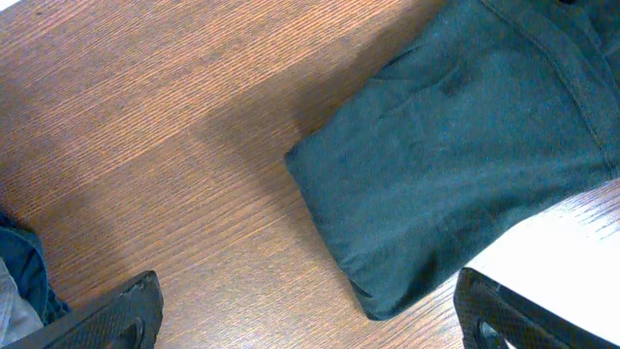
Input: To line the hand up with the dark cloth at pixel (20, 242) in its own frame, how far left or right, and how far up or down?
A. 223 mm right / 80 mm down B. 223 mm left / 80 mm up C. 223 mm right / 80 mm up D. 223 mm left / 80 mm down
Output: D
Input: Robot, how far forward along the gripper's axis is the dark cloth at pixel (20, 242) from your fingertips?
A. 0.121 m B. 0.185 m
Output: A
